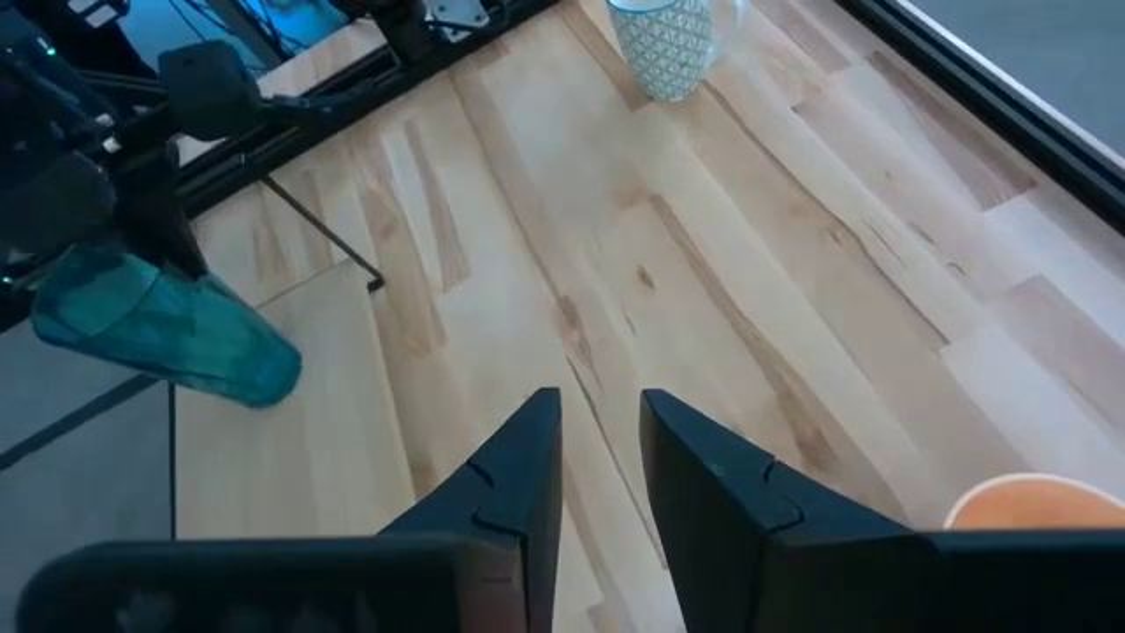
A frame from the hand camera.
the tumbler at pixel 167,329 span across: 68 millimeters
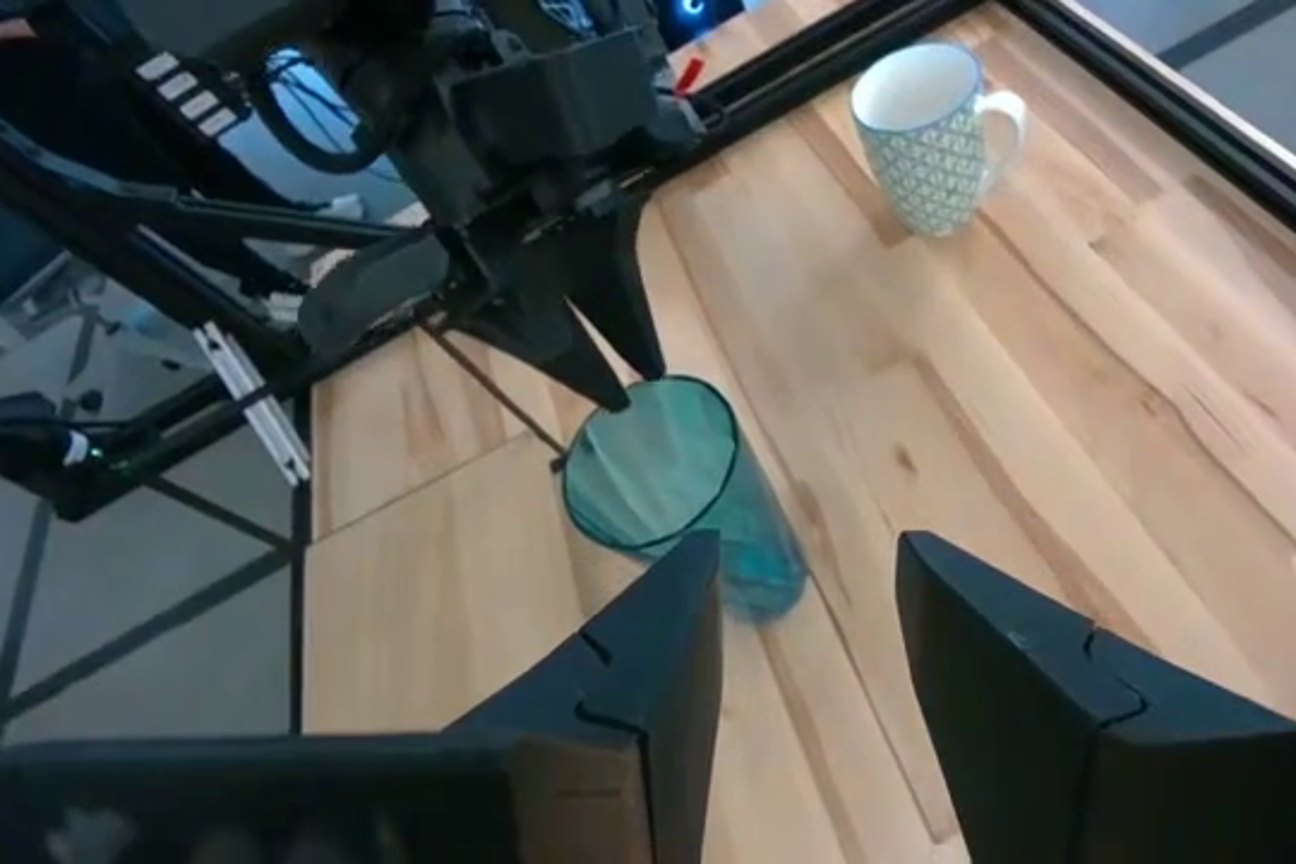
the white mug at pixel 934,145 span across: 120 millimeters
